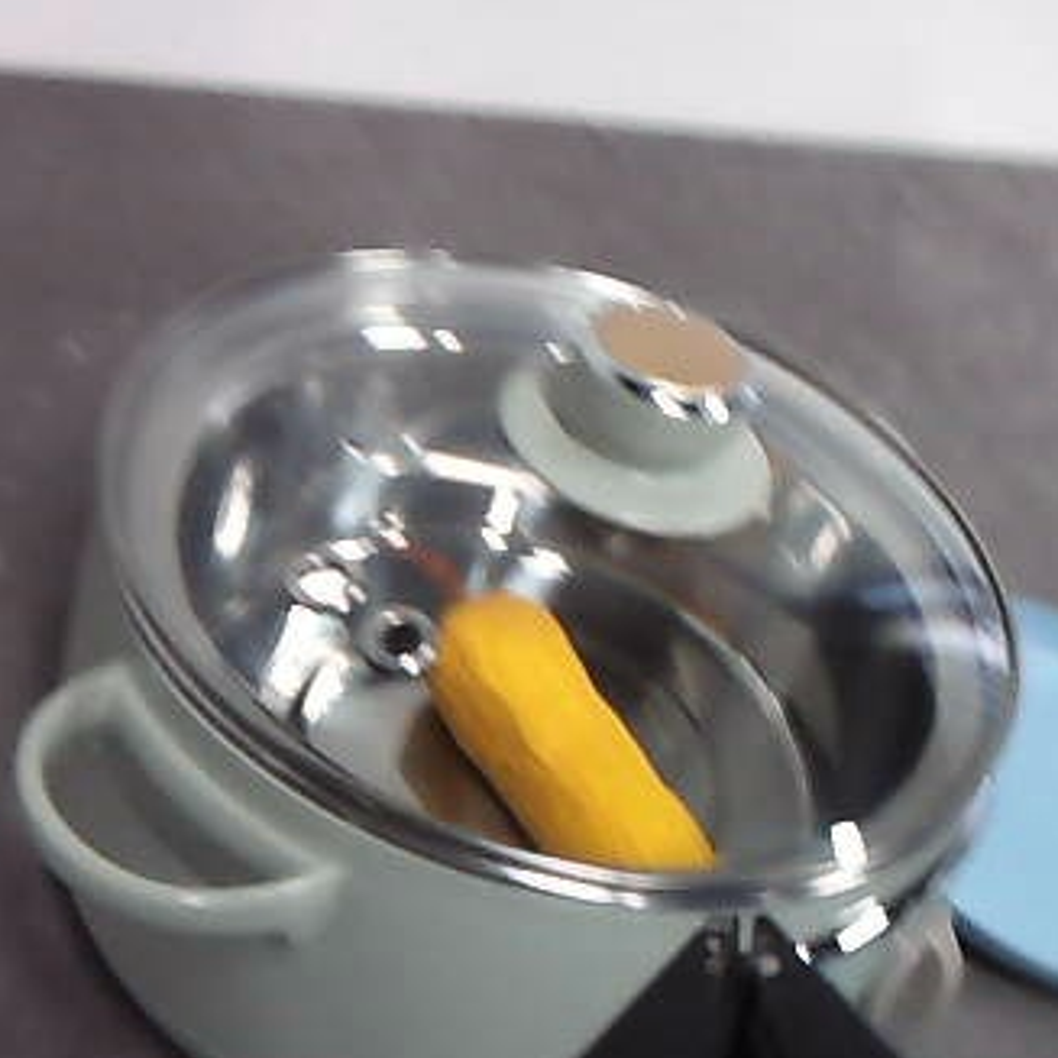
A card covers exactly one half of the image, right or left. Which half must it be if the lid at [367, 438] is showing?
right
Would shoving the lid leftward bring it closer to the middle of the picture?
no
